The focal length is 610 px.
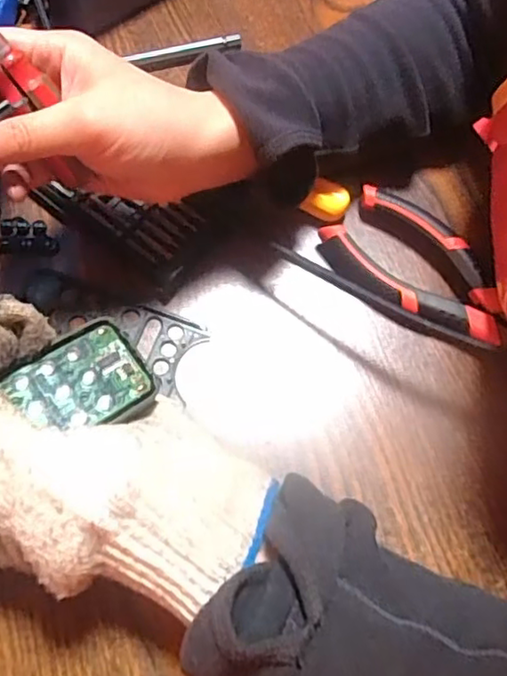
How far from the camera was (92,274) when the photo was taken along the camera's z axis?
1.055 ft

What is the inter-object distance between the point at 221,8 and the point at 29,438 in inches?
12.68

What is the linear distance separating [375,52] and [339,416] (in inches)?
6.97

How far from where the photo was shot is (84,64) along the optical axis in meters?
0.232

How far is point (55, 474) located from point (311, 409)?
5.13 inches

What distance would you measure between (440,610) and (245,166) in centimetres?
17.9

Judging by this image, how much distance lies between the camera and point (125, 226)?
315 mm

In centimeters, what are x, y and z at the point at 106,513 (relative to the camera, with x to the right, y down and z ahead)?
(-5.1, 5.5, 22.1)

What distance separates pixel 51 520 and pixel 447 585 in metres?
0.142

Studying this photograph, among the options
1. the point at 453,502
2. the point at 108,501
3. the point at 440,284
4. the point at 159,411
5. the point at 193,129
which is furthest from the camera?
the point at 440,284

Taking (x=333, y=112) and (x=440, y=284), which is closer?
(x=333, y=112)

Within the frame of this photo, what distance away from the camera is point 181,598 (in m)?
0.232

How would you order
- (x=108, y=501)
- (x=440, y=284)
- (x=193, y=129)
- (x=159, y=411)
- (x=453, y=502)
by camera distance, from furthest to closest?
(x=440, y=284), (x=453, y=502), (x=159, y=411), (x=193, y=129), (x=108, y=501)

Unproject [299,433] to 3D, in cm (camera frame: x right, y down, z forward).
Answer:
(1.9, 3.8, 30.2)

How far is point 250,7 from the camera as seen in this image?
0.391m

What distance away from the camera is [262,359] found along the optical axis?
31.7 centimetres

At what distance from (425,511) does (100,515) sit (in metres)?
0.143

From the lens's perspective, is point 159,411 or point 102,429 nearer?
point 102,429

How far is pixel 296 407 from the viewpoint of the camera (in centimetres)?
30.8

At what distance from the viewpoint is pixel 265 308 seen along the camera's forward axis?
12.74 inches

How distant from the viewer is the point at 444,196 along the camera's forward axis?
0.347m

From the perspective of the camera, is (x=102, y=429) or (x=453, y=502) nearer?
(x=102, y=429)

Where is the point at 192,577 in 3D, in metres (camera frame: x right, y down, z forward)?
(-0.023, 0.075, 0.230)
